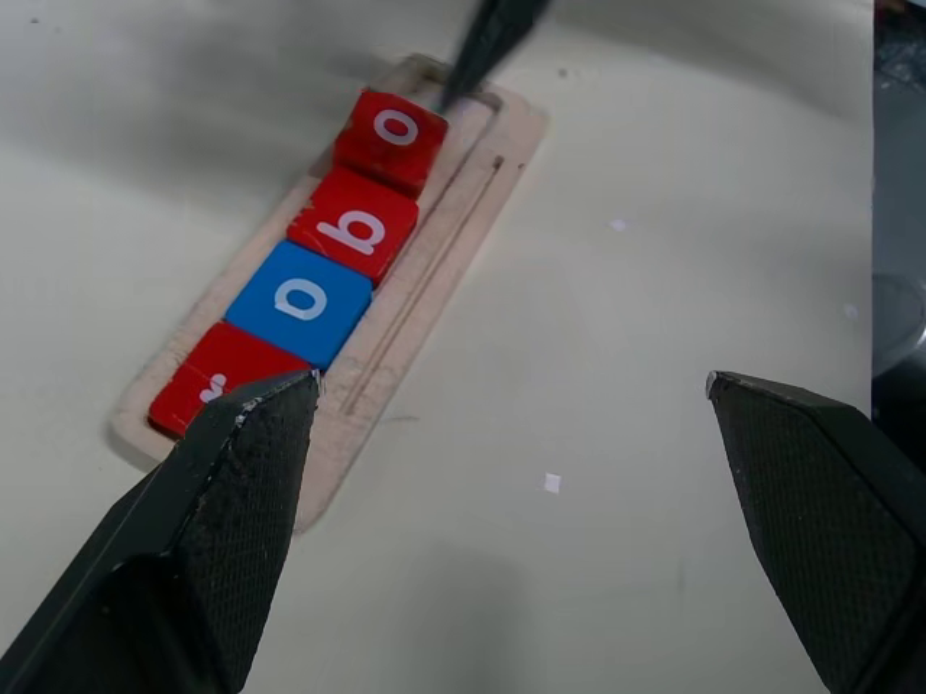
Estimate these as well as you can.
Does the red tile at (355, 223) measure wider than 6 centimeters across? -> No
Depth of the pale wooden tray from the viewer (cm)? Just the number. -> 20.7
What's the camera depth reading for the red tile at (355, 223) (cm)? Just the number. -> 17.5
